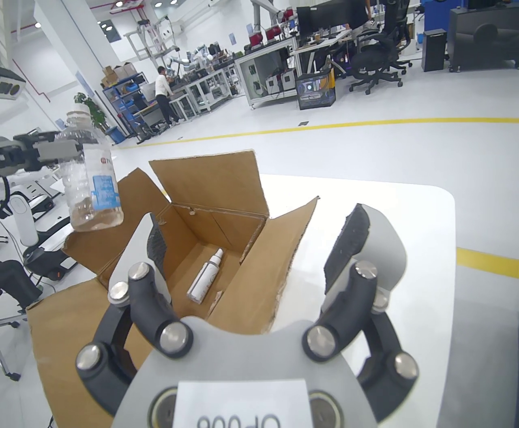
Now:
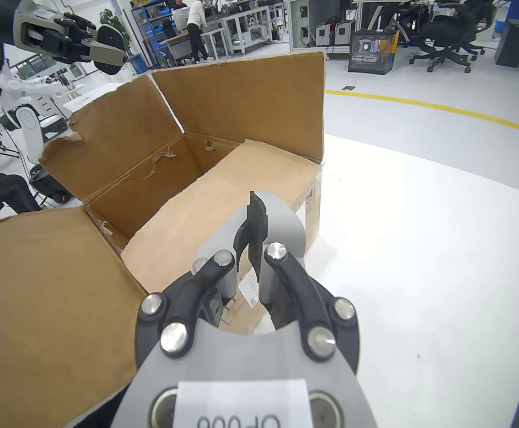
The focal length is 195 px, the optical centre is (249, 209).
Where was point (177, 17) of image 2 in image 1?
[145, 90]
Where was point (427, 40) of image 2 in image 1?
[359, 69]
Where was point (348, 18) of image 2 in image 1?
[290, 66]
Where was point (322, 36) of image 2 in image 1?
[272, 85]
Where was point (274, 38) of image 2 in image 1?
[233, 93]
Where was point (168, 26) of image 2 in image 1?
[139, 99]
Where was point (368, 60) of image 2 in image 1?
[314, 97]
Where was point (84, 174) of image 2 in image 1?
[97, 250]
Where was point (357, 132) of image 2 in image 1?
[319, 159]
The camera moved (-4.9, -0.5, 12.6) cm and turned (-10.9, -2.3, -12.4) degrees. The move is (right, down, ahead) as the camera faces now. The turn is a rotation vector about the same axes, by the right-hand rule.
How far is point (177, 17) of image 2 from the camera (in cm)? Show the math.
Match in image 1: (145, 90)
Lens distortion: too large to triangulate
Depth by eye ≈ 423.2 cm
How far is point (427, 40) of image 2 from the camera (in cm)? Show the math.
Match in image 1: (359, 69)
Lens distortion: too large to triangulate
Depth by eye ≈ 221.1 cm
